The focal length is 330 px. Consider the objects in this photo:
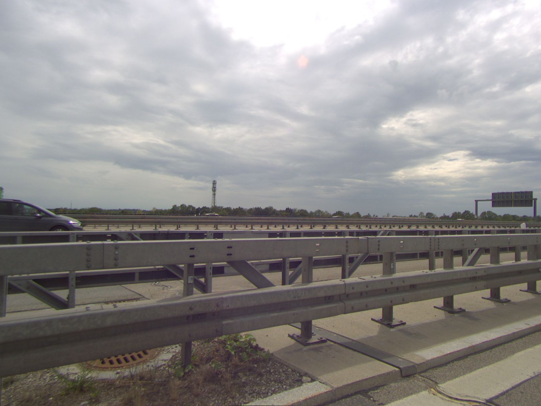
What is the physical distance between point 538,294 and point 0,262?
37.5 feet

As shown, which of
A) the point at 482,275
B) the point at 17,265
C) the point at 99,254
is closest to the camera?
the point at 482,275

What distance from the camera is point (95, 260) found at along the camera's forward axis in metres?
8.75

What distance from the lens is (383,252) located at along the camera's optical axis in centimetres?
417

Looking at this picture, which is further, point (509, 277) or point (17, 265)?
point (17, 265)

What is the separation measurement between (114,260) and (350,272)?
621 centimetres

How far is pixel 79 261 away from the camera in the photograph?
8.67 metres

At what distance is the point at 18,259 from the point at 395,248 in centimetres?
903

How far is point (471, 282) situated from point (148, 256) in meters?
8.08

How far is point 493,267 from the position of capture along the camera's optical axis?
16.2ft

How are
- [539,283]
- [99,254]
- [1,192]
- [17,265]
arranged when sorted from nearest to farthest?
[539,283] → [17,265] → [99,254] → [1,192]

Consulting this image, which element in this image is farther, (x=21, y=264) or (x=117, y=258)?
(x=117, y=258)

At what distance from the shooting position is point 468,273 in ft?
15.0

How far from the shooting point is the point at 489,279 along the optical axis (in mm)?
4817

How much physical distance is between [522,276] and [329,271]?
3.96 m

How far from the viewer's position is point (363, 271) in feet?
27.6

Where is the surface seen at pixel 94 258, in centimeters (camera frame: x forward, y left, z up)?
(908, 488, -147)

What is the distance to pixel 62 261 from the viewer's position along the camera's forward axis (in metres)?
8.30

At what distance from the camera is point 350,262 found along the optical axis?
20.8ft

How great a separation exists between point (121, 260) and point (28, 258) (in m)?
2.25

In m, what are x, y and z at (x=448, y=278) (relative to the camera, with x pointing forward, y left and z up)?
(4.35, -2.29, -0.94)

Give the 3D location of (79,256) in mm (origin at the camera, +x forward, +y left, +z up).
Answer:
(9160, 5345, -1434)

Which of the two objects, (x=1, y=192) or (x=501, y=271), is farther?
(x=1, y=192)
